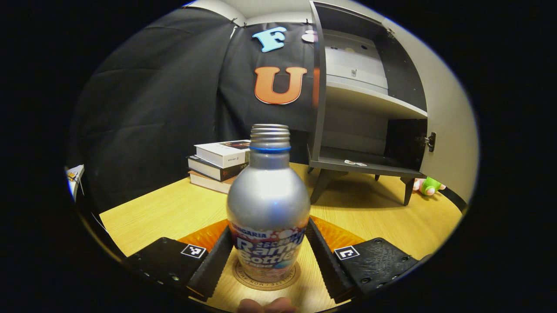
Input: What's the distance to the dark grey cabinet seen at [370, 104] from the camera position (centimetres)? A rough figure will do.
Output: 31 centimetres
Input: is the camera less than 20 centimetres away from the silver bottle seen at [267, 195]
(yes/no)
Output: yes
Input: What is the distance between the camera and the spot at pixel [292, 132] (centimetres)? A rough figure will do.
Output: 67 centimetres
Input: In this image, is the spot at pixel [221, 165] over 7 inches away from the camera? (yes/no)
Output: yes
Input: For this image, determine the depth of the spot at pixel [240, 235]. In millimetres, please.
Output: 89 millimetres
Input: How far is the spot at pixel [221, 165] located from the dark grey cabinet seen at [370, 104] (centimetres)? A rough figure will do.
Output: 46 centimetres
